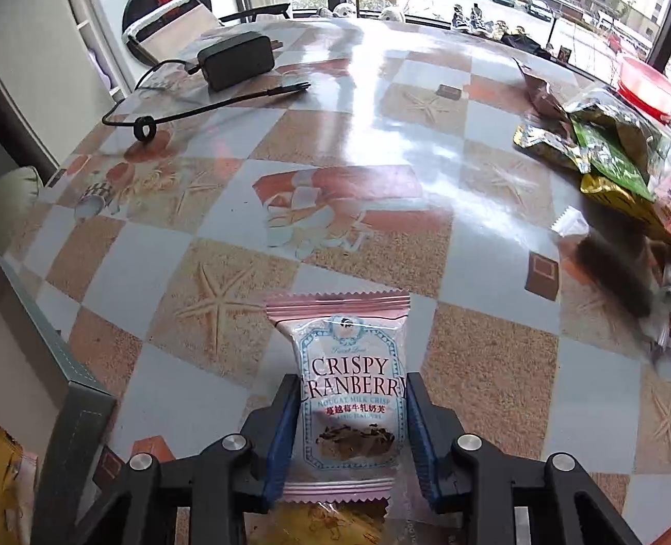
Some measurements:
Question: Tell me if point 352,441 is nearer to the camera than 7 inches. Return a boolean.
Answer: true

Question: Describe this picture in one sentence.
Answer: A black two-fingered gripper is positioned around a wrapped cranberry nougat snack on a patterned table, with more snack packets to the right and a black device with a cable at the back.

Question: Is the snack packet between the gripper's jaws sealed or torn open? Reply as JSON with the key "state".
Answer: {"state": "sealed"}

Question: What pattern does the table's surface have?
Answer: It has a checkered pattern of pale and brown sandy squares, some decorated with starfish.

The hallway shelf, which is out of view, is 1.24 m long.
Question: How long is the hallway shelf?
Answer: The hallway shelf is 1.24 m long.

